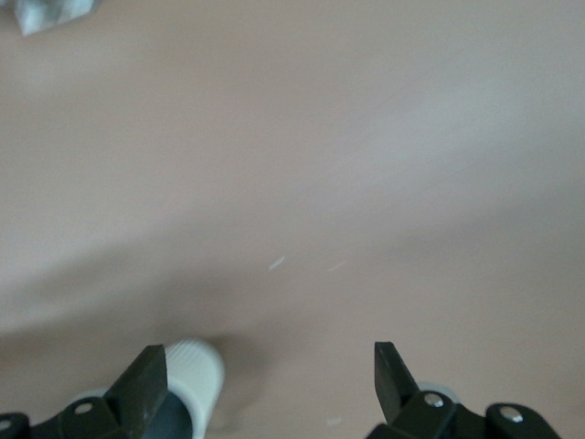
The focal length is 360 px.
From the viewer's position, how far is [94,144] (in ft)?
1.226

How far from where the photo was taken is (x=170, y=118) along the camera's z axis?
370 millimetres

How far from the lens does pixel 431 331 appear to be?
1.212 ft

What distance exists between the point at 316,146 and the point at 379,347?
258mm

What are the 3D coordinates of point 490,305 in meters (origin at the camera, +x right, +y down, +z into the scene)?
(0.204, 0.088, 0.366)

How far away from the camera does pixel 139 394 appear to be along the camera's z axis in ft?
0.403

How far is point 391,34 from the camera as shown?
1.180 ft

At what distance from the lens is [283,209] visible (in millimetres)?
370

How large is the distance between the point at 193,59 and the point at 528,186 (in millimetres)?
371

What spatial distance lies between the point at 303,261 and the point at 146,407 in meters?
0.252

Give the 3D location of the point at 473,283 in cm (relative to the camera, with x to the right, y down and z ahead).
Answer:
(18.6, 6.6, 36.6)

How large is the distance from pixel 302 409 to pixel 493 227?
0.278m

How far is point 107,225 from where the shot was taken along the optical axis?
37.6cm

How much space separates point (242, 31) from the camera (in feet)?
1.197

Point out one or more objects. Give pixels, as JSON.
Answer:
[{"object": "cup", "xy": [191, 384]}]
